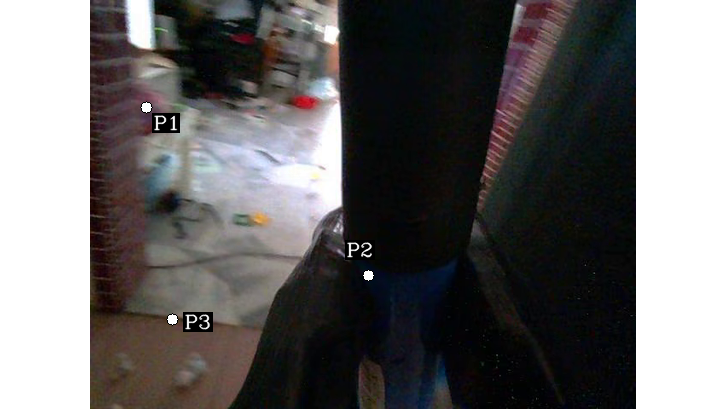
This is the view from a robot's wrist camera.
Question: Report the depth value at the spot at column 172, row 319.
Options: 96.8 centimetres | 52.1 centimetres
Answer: 96.8 centimetres

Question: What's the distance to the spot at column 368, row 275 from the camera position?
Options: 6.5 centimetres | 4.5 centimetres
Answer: 6.5 centimetres

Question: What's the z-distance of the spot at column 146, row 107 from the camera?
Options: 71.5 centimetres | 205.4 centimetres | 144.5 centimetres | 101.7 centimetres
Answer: 101.7 centimetres

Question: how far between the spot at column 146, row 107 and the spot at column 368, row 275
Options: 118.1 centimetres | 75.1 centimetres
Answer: 118.1 centimetres

